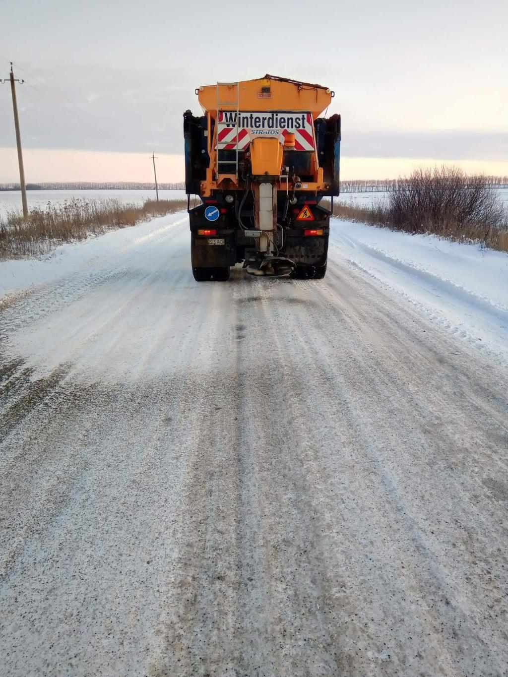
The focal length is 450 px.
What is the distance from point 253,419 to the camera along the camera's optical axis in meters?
3.21

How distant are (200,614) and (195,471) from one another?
936 mm

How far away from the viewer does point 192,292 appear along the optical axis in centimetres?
706

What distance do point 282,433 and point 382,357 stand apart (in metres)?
1.78

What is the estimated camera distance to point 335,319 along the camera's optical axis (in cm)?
559

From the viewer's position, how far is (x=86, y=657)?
1.58m

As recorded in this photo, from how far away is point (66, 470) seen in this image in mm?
2637

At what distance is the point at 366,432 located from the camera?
3.01 m

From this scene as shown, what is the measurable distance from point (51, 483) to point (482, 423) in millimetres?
2818

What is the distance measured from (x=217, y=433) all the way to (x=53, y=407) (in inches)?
53.0

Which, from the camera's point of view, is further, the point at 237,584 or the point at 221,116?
the point at 221,116

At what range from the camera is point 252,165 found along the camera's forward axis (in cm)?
655

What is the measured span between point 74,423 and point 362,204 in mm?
35649

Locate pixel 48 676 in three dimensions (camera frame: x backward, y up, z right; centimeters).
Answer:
(-151, -115, -70)

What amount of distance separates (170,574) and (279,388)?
1944mm

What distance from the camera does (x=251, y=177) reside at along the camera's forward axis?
22.0 feet

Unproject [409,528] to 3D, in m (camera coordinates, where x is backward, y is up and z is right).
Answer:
(-2.16, -0.92, 0.75)

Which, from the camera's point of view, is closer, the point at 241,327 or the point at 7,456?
the point at 7,456

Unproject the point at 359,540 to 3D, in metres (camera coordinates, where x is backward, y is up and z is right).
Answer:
(-2.09, -0.95, 0.50)

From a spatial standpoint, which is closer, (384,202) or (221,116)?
(221,116)

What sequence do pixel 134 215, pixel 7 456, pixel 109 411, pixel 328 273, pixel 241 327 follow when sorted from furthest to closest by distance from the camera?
pixel 134 215 → pixel 328 273 → pixel 241 327 → pixel 109 411 → pixel 7 456

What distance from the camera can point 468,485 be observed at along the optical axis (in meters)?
2.47

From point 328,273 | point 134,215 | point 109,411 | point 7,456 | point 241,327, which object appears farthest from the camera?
point 134,215
